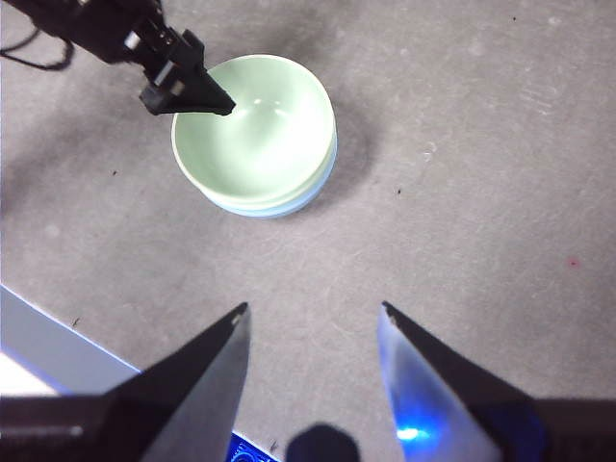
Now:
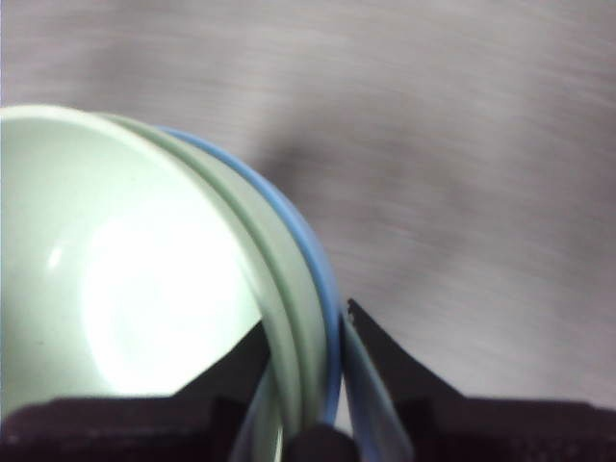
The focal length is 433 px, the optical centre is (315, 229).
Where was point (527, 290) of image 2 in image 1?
[494, 194]
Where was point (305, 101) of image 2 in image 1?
[393, 83]
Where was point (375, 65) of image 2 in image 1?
[437, 74]
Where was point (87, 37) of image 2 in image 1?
[266, 20]
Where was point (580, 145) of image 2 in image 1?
[534, 133]
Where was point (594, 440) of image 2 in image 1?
on the gripper
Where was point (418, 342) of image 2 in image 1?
[431, 210]
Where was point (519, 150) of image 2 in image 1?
[503, 129]
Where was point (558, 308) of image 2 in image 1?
[507, 205]
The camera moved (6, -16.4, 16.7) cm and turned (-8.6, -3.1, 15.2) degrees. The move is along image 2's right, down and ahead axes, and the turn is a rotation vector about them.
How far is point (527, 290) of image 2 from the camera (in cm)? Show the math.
Match in image 1: (494, 194)
Lens distortion: small
Without the rotation = (494, 194) rotated by (8.6, 3.1, -15.2) degrees = (503, 74)
Shift in y = 74 - 290 = -216 px
Pixels from centre = 74 - 229 = -155 px
Depth = (focal length × move down - pixels from centre × move ahead) / shift = (433 × (-16.4) - (-155) × 16.7) / (-216) = (-7101.2 - (-2588.5)) / (-216) = -4512.7 / (-216) = 20.9 cm
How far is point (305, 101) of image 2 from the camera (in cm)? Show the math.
Match in image 1: (393, 83)
Lens distortion: small
Without the rotation = (393, 83) rotated by (8.6, 3.1, -15.2) degrees = (370, -15)
Shift in y = -15 - 101 = -116 px
Pixels from centre = -15 - 229 = -244 px
Depth = (focal length × move down - pixels from centre × move ahead) / shift = (433 × (-16.4) - (-244) × 16.7) / (-116) = (-7101.2 - (-4074.8)) / (-116) = -3026.4 / (-116) = 26.1 cm
